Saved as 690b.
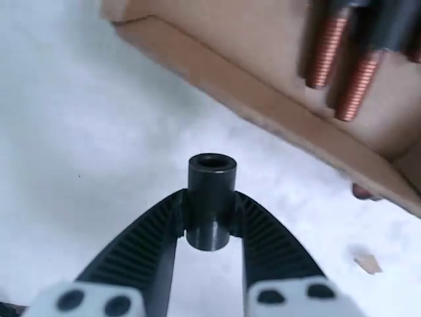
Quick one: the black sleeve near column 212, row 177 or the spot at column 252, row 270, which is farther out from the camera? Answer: the black sleeve near column 212, row 177
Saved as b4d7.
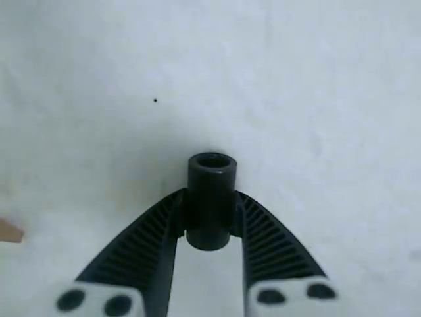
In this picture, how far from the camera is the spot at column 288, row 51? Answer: 132 mm
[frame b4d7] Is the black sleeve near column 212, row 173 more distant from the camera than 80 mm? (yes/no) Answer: yes
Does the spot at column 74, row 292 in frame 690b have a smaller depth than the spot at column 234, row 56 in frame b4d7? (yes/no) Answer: yes
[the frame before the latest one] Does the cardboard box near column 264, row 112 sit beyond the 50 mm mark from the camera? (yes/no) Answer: yes
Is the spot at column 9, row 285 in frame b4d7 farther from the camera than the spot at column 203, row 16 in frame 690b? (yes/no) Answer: yes
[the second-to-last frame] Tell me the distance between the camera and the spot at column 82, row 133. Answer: 158 mm
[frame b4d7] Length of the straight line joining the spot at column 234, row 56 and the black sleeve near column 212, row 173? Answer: 54 mm
